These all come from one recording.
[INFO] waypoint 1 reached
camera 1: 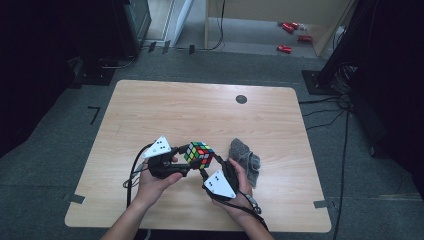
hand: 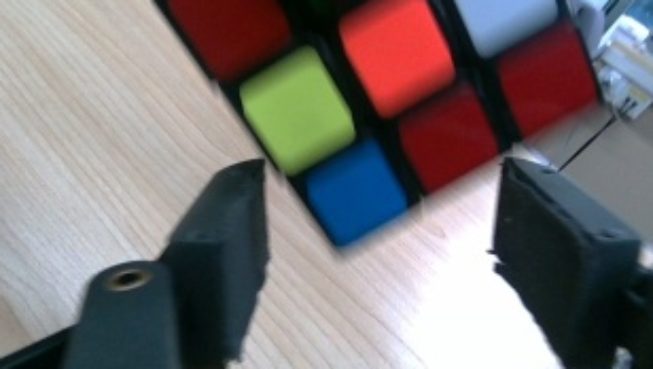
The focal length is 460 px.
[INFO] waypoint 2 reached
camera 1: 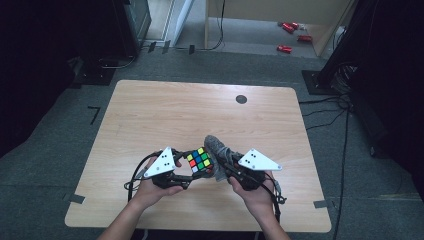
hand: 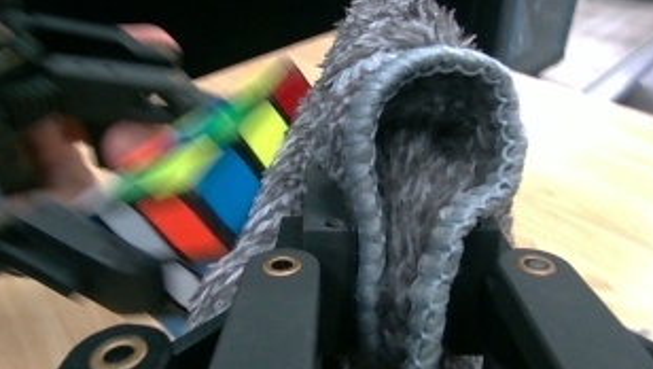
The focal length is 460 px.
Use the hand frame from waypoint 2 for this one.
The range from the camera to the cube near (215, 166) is 0.124 meters.
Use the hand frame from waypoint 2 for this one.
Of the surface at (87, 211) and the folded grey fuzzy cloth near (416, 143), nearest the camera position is the folded grey fuzzy cloth near (416, 143).
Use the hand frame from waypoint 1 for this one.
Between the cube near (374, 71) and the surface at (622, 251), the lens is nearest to the surface at (622, 251).
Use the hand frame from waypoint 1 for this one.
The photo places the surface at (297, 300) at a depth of 0.202 meters.
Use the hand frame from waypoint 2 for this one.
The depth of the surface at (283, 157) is 0.100 meters.
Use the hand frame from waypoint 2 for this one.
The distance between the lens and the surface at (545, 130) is 0.427 meters.
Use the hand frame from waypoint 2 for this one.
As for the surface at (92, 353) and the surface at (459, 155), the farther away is the surface at (459, 155).
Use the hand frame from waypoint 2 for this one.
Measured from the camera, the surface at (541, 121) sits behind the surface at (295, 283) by 0.373 meters.
